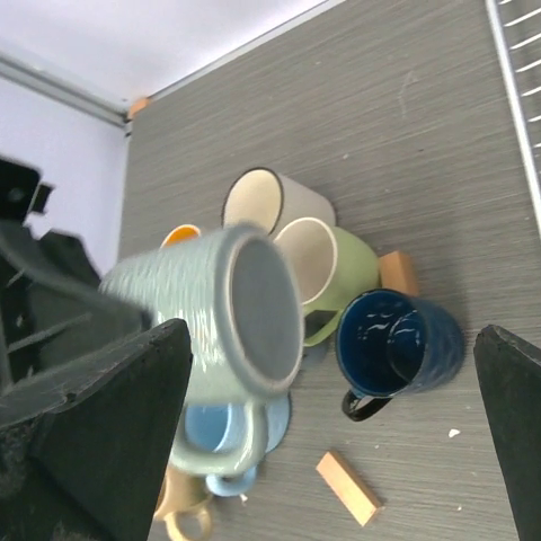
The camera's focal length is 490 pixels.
[request] Sideways, where's the navy mug seen at x=398, y=333 compared to the fingertips? I need it in cm. A rough figure will do. Answer in a sentence.
[reply] Centering the tool tip on the navy mug seen at x=398, y=333 calls for a sideways translation of 6 cm right.
[request] How far does the TCP still need to travel forward to reach the level of the navy mug seen at x=398, y=333? I need it in cm. A rough figure will do. Answer in a sentence.
[reply] Counting only the direction the gripper points, the navy mug seen at x=398, y=333 is ahead of the jaw tips by 17 cm.
[request] The lime green cup seen at x=331, y=258 is how far from the camera? I need it in cm. A rough figure will do. Answer in a sentence.
[reply] The distance from the camera to the lime green cup seen at x=331, y=258 is 45 cm.
